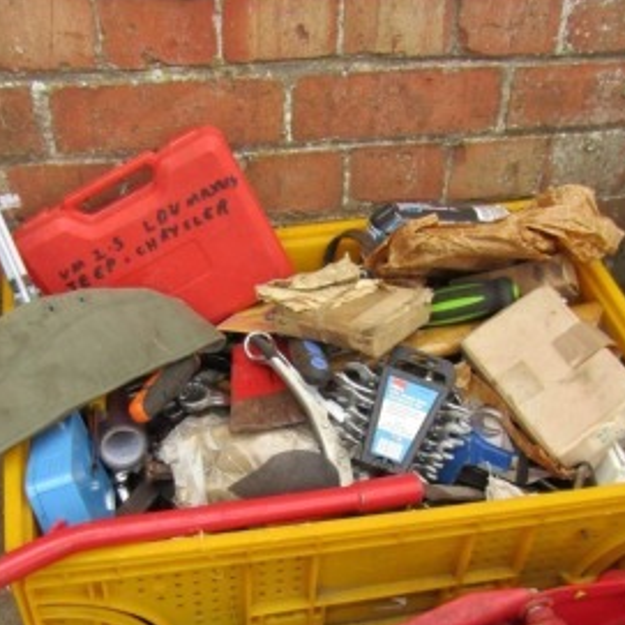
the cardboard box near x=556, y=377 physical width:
0.4 ft
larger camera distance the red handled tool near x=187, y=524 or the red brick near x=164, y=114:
The red brick
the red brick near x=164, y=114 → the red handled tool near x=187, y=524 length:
1.4 ft
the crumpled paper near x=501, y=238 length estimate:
0.8 ft
